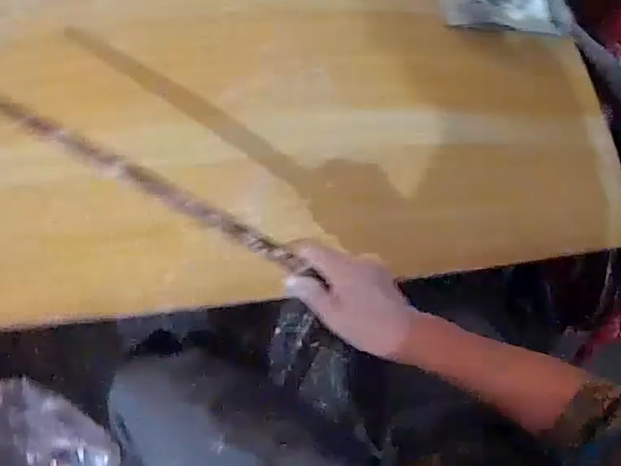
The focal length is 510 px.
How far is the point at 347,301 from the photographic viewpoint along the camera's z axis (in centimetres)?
42.3

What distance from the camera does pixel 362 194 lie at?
56.4 cm

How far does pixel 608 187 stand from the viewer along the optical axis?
2.201 feet

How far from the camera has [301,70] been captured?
1.961 ft

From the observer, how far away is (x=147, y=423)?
48.0 centimetres

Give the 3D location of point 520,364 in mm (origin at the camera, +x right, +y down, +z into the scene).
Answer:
(173, 102, 371)

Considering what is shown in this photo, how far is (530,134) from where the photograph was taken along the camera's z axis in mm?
649

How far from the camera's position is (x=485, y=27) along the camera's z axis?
663 mm

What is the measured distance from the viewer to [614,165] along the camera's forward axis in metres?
0.69

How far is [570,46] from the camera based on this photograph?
71.6 centimetres
